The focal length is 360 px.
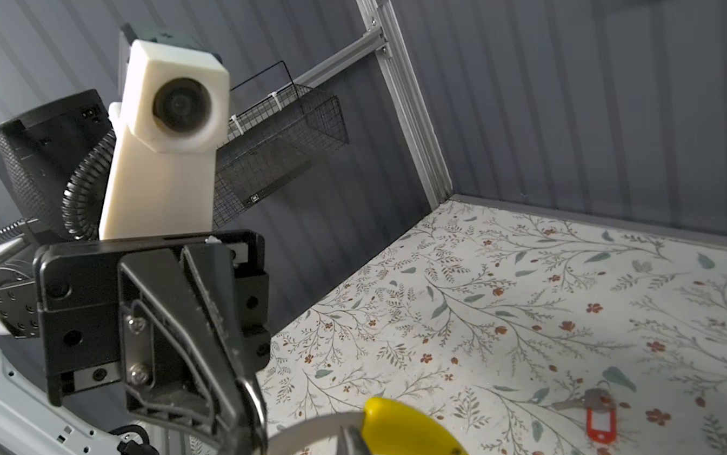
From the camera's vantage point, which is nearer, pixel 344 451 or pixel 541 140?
pixel 344 451

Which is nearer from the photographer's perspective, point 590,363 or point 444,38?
point 590,363

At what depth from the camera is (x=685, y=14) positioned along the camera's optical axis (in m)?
0.473

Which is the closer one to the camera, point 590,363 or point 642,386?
point 642,386

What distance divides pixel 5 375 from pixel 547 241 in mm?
765

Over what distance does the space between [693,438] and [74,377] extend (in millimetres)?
482

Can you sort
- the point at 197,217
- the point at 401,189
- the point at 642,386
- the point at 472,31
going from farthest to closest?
the point at 401,189 → the point at 472,31 → the point at 642,386 → the point at 197,217

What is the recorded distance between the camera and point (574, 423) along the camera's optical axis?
41.2cm

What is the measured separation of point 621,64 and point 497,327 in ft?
1.160

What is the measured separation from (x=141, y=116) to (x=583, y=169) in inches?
27.24

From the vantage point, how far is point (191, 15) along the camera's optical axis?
60.8 cm

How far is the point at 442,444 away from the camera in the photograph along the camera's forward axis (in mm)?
116

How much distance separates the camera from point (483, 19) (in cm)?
64.7

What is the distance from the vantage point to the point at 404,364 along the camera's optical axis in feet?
1.802

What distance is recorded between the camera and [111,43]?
549 millimetres

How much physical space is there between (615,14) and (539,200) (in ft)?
1.053

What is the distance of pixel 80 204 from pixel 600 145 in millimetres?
677

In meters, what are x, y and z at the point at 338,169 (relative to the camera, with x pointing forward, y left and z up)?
(0.820, 0.065, 0.122)

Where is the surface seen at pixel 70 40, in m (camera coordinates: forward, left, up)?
(0.518, 0.475, 0.287)

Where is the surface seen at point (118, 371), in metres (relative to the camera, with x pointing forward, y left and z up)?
(0.145, 0.111, -0.061)

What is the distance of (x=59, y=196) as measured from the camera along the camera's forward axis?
16.9cm

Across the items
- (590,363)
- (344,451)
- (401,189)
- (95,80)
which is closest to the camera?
(344,451)

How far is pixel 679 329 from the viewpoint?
18.11 inches
